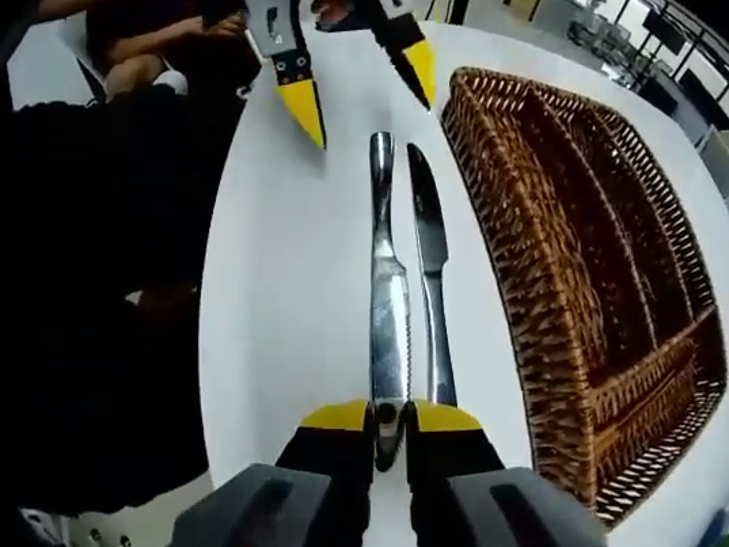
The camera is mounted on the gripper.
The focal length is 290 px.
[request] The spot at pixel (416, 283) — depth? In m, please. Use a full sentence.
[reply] From the viewpoint of this photo, the spot at pixel (416, 283) is 0.168 meters away.
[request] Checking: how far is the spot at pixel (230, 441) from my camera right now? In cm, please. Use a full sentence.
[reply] The distance from the camera to the spot at pixel (230, 441) is 13.1 centimeters.
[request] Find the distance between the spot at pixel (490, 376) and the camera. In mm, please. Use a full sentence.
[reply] The spot at pixel (490, 376) lies at roughly 148 millimeters from the camera.
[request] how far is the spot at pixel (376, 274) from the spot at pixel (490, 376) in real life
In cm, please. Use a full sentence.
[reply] The distance from the spot at pixel (490, 376) to the spot at pixel (376, 274) is 9.0 centimeters.
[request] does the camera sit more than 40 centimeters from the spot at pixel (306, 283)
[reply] No.
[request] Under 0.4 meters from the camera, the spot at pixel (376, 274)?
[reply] Yes.
